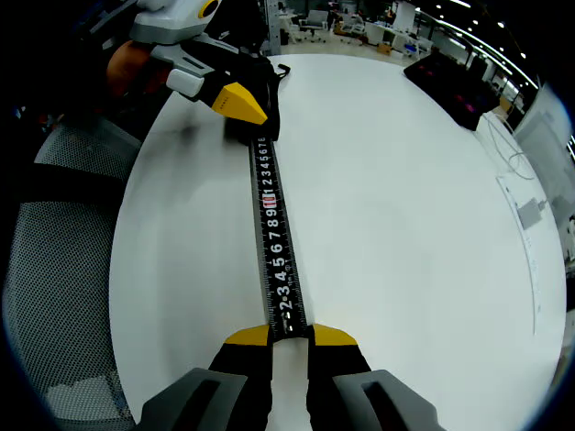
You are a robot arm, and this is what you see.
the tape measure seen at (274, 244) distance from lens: 12.8cm
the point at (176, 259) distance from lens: 15.2cm
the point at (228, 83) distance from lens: 14.0cm
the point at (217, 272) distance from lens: 14.5cm
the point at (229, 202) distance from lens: 17.4cm
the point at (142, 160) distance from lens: 22.4cm
